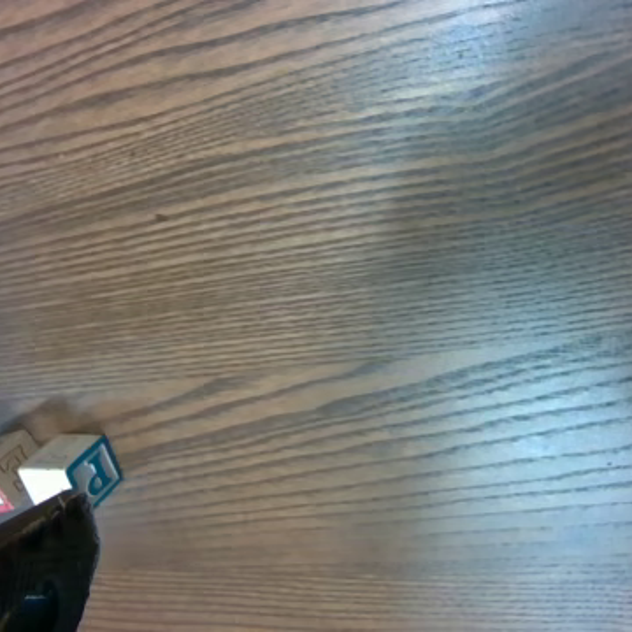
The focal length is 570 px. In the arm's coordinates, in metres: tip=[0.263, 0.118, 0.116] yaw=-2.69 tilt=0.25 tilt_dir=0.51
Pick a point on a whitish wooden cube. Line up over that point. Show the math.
Whitish wooden cube: at (74, 464)
Where the gripper would land: (455, 264)
Gap right in the picture ~ -0.173 m
Gap up in the picture ~ -0.111 m
Picture right, in the arm's axes = (cos(yaw), sin(yaw)) = (cos(-2.69), sin(-2.69)) = (-0.900, -0.436)
Picture up, in the arm's axes = (-sin(yaw), cos(yaw)) = (0.436, -0.900)
Move = gap right * picture right + gap up * picture up = -0.173 * (-0.900, -0.436) + (-0.111) * (0.436, -0.900) = (0.107, 0.175) m
Target = tip + move = (0.263, 0.118) + (0.107, 0.175) = (0.370, 0.293) m
Distance to move = sqrt(0.107**2 + 0.175**2) = 0.205 m
Lined up before moving (within 0.02 m)? 0.205 >= 0.02, so no
